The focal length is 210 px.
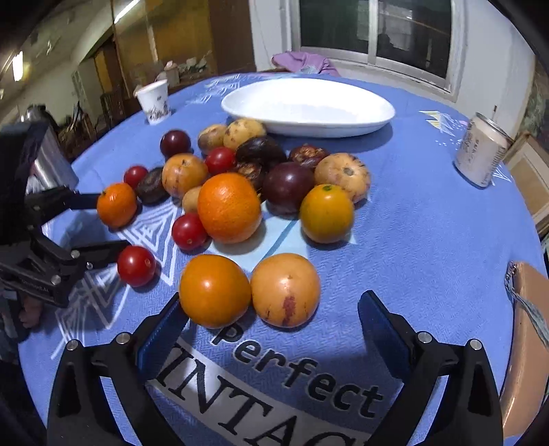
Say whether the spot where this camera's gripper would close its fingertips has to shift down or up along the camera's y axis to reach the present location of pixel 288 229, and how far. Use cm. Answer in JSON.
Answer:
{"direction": "up", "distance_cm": 4.0}

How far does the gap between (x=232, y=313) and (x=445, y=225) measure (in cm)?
19.1

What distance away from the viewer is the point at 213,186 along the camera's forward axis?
12.5 centimetres

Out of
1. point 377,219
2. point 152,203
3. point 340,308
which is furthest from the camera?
point 152,203

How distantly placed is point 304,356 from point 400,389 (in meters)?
0.063

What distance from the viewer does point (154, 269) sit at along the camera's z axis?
0.132 meters

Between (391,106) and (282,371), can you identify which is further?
(391,106)

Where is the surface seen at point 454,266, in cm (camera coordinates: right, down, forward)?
(14.4, 2.6, 12.4)

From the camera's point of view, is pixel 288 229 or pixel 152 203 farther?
pixel 152 203

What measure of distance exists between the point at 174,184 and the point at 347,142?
0.201 m

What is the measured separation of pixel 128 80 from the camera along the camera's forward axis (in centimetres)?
122.2

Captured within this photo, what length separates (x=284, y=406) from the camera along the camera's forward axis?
0.270ft

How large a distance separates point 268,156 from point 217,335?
0.143m

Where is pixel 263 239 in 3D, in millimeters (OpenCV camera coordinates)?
(-9, 4, 153)

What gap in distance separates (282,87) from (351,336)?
1.365 ft

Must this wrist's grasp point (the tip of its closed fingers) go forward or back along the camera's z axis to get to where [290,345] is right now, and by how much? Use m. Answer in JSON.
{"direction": "back", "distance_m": 0.024}

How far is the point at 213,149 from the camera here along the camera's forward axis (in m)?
0.211

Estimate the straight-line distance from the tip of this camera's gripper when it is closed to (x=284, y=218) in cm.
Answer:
5.9

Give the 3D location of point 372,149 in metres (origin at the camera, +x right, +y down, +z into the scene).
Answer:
(0.118, -0.103, 0.224)

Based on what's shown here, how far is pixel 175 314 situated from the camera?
91mm

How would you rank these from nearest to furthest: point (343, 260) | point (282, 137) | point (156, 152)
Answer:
point (343, 260), point (282, 137), point (156, 152)

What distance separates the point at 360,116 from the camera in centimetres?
26.8

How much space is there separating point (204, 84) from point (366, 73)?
41.59 inches

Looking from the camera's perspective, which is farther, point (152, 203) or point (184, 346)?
point (152, 203)

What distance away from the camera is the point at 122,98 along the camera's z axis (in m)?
1.180

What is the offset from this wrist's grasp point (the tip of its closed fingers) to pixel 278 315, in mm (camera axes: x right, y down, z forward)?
(0, 3, -31)

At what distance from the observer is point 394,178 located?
19.0 centimetres
